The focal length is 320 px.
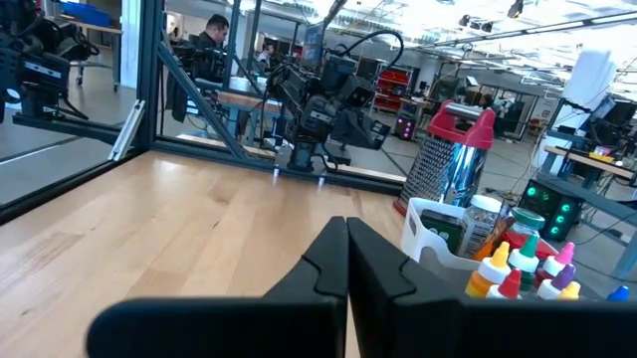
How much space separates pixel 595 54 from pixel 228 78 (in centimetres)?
457.0

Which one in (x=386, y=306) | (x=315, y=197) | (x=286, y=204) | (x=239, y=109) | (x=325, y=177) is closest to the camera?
(x=386, y=306)

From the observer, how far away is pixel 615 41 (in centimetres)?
427.8

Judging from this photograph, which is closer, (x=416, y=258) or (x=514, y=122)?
(x=416, y=258)

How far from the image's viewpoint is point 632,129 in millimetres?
3095

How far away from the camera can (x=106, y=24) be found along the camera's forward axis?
4833 millimetres

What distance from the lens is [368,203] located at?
0.705 m

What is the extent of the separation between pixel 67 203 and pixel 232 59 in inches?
72.83

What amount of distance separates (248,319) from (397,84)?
18.702 ft

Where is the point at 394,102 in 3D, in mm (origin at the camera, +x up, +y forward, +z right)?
(1247, 5475, 1321)

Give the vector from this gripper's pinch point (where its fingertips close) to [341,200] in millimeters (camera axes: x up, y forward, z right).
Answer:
(-33, 581, 43)

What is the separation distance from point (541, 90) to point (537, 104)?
0.222m

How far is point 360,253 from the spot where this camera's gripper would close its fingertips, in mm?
29

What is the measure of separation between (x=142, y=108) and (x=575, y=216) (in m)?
3.736

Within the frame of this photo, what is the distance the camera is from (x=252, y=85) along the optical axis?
2.143 metres

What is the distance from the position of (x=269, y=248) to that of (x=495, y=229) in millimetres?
319

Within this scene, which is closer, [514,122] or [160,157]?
[160,157]

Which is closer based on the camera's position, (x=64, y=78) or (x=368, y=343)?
(x=368, y=343)

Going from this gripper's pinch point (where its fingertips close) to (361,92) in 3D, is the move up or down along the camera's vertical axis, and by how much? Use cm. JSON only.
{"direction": "up", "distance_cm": 17.4}

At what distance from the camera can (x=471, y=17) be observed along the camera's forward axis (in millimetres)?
4623

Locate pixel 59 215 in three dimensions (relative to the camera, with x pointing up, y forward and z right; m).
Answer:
(-0.052, 0.425, -0.342)

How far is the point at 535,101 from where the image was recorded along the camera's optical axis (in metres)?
4.894

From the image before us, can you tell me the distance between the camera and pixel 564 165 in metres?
3.389

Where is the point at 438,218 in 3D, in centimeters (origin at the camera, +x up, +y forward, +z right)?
(-6.0, 46.4, 17.5)

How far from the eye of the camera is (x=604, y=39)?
14.195 feet

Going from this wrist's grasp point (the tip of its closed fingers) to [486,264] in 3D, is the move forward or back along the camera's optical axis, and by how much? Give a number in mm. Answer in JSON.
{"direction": "forward", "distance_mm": 219}

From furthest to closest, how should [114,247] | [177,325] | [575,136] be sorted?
[575,136] → [114,247] → [177,325]
